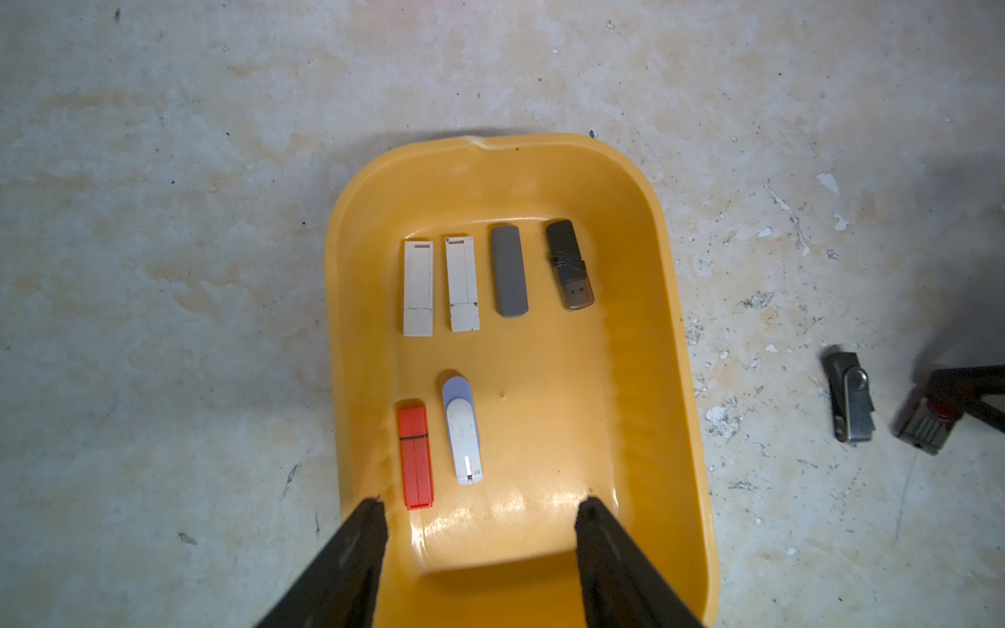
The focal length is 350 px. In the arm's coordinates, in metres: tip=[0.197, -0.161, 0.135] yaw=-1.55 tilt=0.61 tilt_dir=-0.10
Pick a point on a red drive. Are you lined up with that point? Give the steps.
Red drive: pixel (413, 433)
Spot straight below the gripper: (472, 434)
Offset right in the picture: about -0.036 m
Offset up in the picture: about 0.001 m
Picture right, in the arm's axes = (cos(yaw), sin(yaw)) = (cos(-1.55), sin(-1.55)) = (0.021, -1.000)
Picture up, in the arm's axes = (-sin(yaw), cos(yaw)) = (1.000, 0.021)
Move = offset right * picture right + offset up * picture up = -0.036 * (0.021, -1.000) + 0.001 * (1.000, 0.021) = (0.000, 0.036) m
Target = tip + move = (0.197, -0.161) + (0.000, 0.036) = (0.197, -0.125) m
Distance to move = sqrt(0.000^2 + 0.036^2) = 0.036 m
Lined up (within 0.02 m)? 0.036 >= 0.02, so no
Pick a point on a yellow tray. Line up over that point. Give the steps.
Yellow tray: pixel (581, 380)
Spot straight below the gripper: (472, 434)
Offset right in the picture: about 0.070 m
Offset up in the picture: about 0.029 m
Picture right, in the arm's axes = (cos(yaw), sin(yaw)) = (cos(-1.55), sin(-1.55)) = (0.021, -1.000)
Picture up, in the arm's axes = (-sin(yaw), cos(yaw)) = (1.000, 0.021)
Move = offset right * picture right + offset up * picture up = 0.070 * (0.021, -1.000) + 0.029 * (1.000, 0.021) = (0.030, -0.069) m
Target = tip + move = (0.197, -0.161) + (0.030, -0.069) = (0.227, -0.230) m
Distance to move = sqrt(0.030^2 + (-0.069)^2) = 0.075 m
Already lined up (within 0.02 m)? 0.075 >= 0.02, so no
